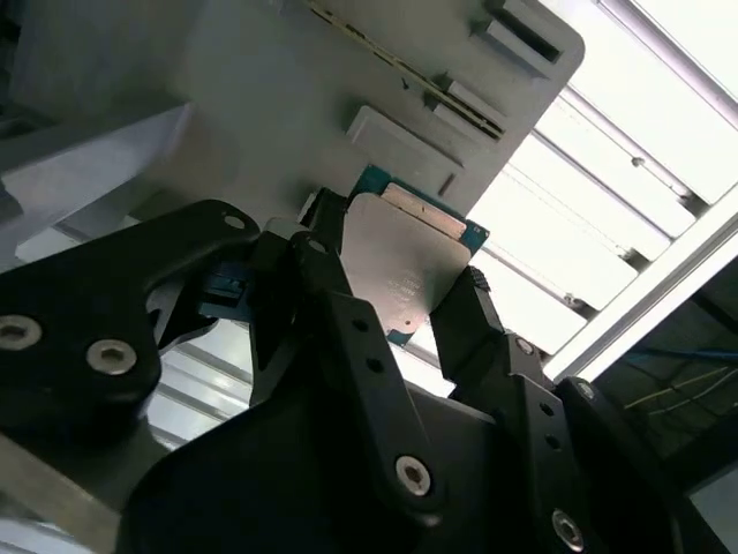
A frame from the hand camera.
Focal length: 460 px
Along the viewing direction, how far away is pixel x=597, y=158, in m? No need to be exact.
0.23 m
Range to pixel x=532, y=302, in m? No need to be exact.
0.27 m
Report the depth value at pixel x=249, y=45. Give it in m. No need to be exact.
0.20 m
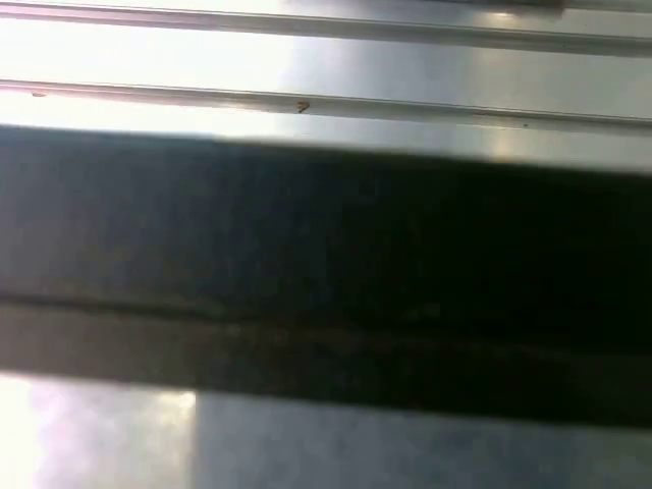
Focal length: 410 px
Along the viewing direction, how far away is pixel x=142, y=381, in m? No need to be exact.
0.17 m
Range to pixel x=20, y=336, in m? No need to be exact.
0.17 m
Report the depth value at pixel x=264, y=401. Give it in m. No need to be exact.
0.17 m
